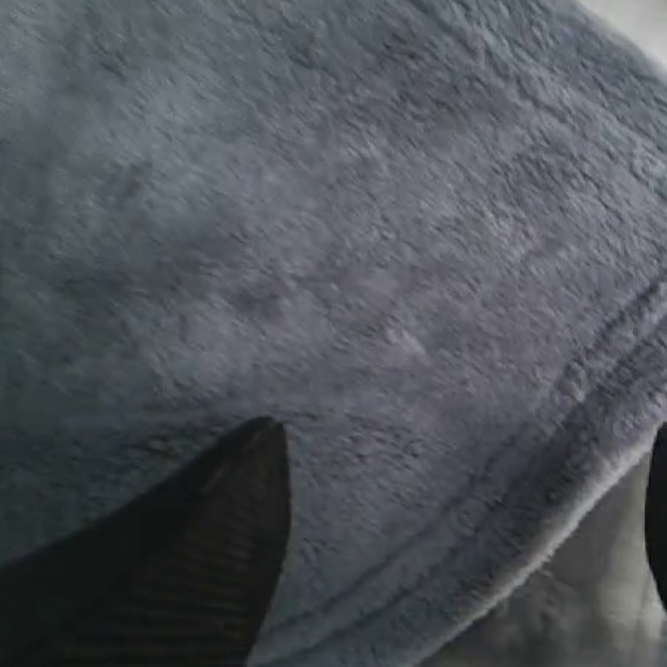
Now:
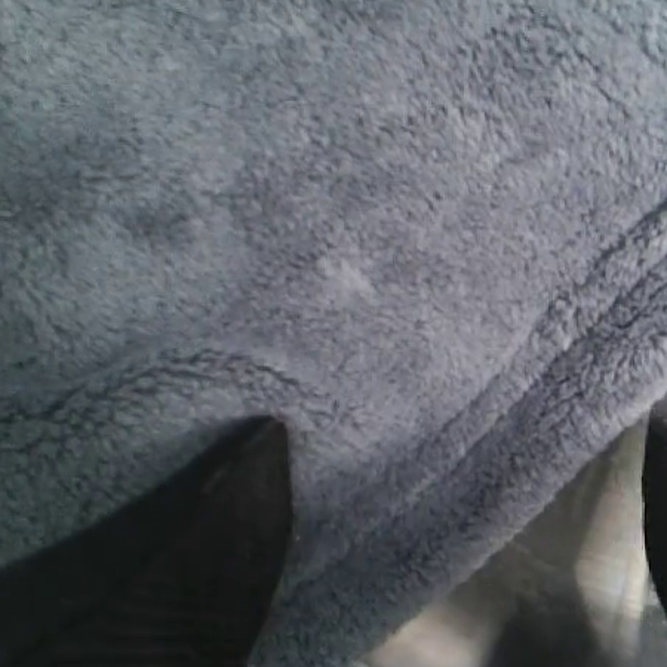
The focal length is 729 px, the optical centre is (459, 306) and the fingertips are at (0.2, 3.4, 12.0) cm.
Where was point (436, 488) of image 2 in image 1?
[489, 521]
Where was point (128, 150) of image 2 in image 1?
[236, 243]
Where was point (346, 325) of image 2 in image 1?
[405, 381]
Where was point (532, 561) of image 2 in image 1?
[555, 583]
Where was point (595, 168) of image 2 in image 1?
[598, 259]
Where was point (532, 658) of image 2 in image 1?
out of view
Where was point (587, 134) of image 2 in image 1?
[592, 233]
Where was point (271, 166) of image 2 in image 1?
[349, 256]
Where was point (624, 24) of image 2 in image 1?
[616, 153]
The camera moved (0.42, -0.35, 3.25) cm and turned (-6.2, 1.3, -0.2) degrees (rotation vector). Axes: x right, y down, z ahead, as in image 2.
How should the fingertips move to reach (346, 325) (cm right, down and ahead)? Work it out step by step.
Same point in image 1: (405, 381)
Lens distortion: small
Without the rotation = (405, 381) rotated by (6.2, -1.3, 0.2) degrees = (389, 302)
Parallax in x = 389 - 346 = 43 px
Pixels from centre = 389 - 459 = -70 px
Depth = (focal length * move right - pixels from centre * move ahead) / parallax = (729 * 0.42 - (-70) * 3.25) / 43 = (306.18 - (-227.5)) / 43 = 533.68 / 43 = 12.4 cm
Right of the camera = (x - centre x) * depth / focal length = (346 - 459) * 12.4 / 729 = -1.9 cm
Down from the camera = (y - centre y) * depth / focal length = (325 - 306) * 12.4 / 729 = 0.3 cm
Offset = (right, down, depth) - fingertips = (-1.9, 0.3, 12.4) - (0.2, 3.4, 12.0) = (-2.1, -3.1, 0.4) cm
Between the fingers? no
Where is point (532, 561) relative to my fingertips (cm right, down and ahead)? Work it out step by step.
Same point in image 1: (555, 583)
Lens distortion: small
Without the rotation = (555, 583) rotated by (6.2, -1.3, 0.2) degrees = (534, 496)
Parallax in y = 496 - 561 = -65 px
Pixels from centre = 496 - 306 = 190 px
Depth = (focal length * move down - pixels from centre * move ahead) / parallax = (729 * (-0.35) - 190 * 3.25) / (-65) = (-255.15 - 617.5) / (-65) = -872.65 / (-65) = 13.4 cm
Right of the camera = (x - centre x) * depth / focal length = (532 - 459) * 13.4 / 729 = 1.3 cm
Down from the camera = (y - centre y) * depth / focal length = (561 - 306) * 13.4 / 729 = 4.7 cm
Offset = (right, down, depth) - fingertips = (1.3, 4.7, 13.4) - (0.2, 3.4, 12.0) = (1.1, 1.3, 1.4) cm
Between the fingers? maybe
